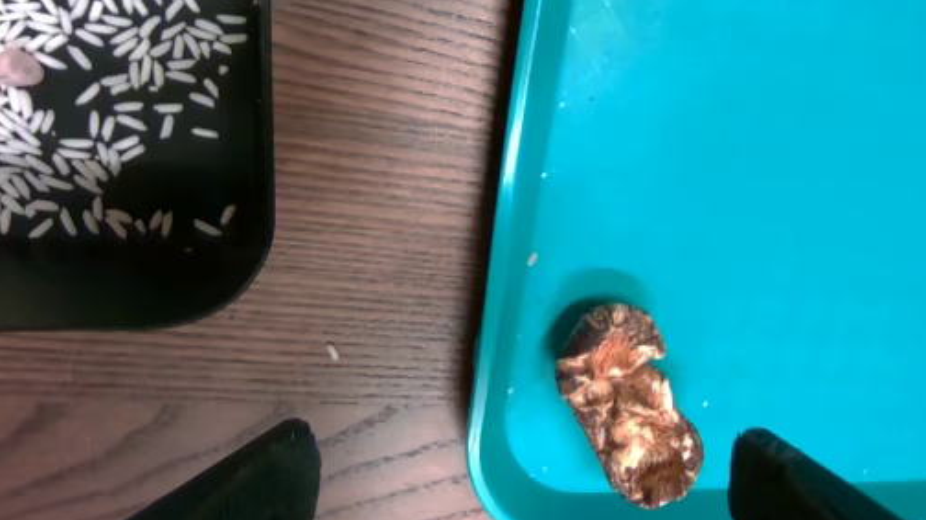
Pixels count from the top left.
**Suppose you stand behind the camera facing the same way. Which shoulder, right or left, is the black tray located at (57, 282) farther from? Return JSON.**
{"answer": "right"}

**Suppose a sheet of paper hides the photo's right half. Would most of the teal tray located at (809, 173) be hidden? Return JSON.**
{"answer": "yes"}

